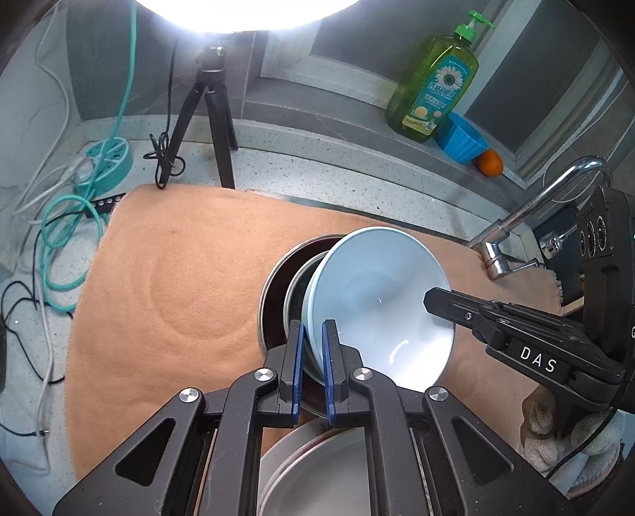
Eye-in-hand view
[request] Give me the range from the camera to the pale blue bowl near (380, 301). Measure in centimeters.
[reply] Around 16.7 cm
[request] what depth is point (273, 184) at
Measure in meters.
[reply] Around 0.344 m
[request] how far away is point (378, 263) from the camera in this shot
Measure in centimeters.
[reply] Around 16.1 cm
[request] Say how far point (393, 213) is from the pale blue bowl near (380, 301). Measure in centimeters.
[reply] Around 26.5 cm
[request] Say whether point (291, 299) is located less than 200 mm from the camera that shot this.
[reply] Yes
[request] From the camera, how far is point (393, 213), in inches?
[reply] Around 15.4 in
